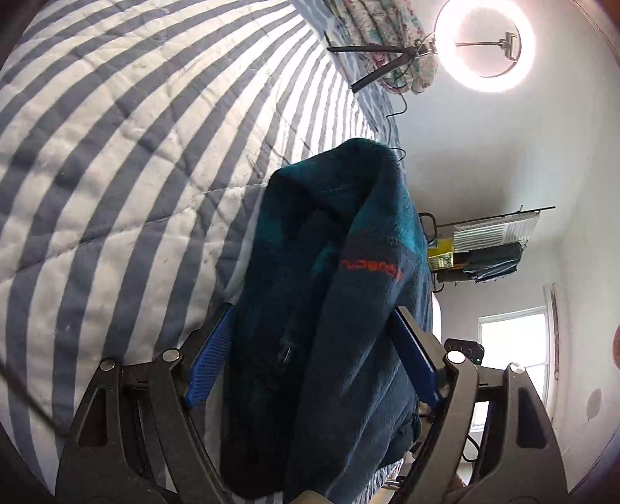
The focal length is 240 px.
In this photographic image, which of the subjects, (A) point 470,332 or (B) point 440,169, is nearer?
(B) point 440,169

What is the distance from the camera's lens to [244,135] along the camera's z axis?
136 millimetres

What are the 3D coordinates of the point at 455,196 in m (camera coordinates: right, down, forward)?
(1.426, -0.490, 1.991)

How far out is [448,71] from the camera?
3.318 ft

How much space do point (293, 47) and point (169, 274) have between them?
282mm

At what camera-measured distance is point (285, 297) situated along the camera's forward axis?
11.9cm

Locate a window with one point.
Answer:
(511,349)

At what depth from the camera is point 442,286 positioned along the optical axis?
9.974 feet

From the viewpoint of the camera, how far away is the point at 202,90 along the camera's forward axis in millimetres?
107

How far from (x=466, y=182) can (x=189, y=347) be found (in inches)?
93.08

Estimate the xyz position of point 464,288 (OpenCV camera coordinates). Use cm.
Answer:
(222.1, 60.8, 288.5)

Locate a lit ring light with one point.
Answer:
(486,42)

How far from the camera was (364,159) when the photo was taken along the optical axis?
5.26 inches

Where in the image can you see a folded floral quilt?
(376,35)

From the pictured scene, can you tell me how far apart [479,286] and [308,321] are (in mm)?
3655

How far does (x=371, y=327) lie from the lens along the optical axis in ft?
0.31

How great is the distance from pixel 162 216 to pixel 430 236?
2232 millimetres

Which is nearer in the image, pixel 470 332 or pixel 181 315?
pixel 181 315

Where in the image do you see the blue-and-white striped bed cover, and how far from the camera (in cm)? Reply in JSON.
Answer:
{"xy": [116, 186], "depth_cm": 6.9}

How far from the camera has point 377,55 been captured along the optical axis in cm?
71.6
